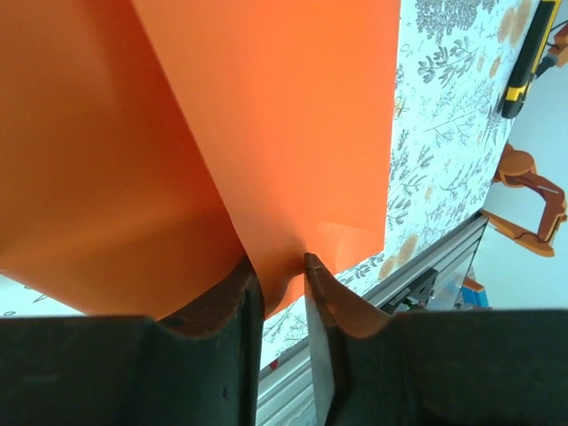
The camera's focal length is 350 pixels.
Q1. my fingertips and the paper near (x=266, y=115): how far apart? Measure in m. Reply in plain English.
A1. 0.061 meters from the fingertips.

